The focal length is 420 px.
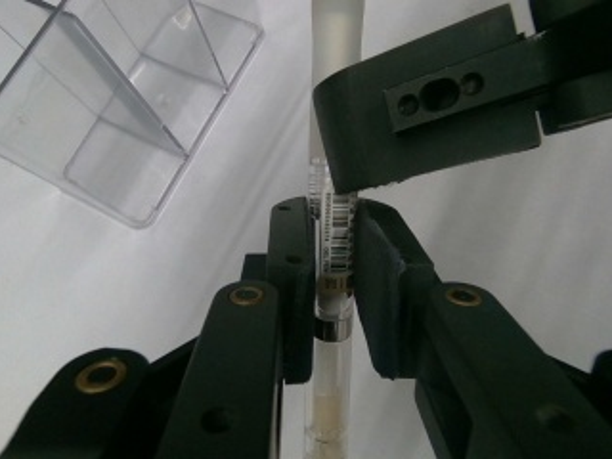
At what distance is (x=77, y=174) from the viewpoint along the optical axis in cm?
14.4

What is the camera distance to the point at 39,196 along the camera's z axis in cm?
21.0

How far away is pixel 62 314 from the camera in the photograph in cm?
19.4

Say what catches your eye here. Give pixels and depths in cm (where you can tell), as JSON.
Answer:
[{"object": "clear divided box", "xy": [88, 96]}, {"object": "barcode label", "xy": [337, 241], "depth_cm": 9.4}]

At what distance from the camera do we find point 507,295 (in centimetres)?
18.3

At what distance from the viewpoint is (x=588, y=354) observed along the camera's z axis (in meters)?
0.175

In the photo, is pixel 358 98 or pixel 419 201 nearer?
pixel 358 98

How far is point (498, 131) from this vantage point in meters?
0.073

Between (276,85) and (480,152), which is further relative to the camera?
(276,85)

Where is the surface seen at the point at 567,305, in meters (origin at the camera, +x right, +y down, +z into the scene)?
(0.114, 0.033, 0.180)

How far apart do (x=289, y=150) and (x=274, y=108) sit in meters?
0.025

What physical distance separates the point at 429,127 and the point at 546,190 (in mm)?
147

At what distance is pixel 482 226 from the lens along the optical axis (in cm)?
19.2

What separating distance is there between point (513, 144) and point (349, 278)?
0.145ft

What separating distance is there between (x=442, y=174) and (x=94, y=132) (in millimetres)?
150

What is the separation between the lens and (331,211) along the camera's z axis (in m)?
0.095

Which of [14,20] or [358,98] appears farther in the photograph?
[14,20]

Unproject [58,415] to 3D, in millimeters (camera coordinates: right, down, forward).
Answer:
(-32, 24, 52)
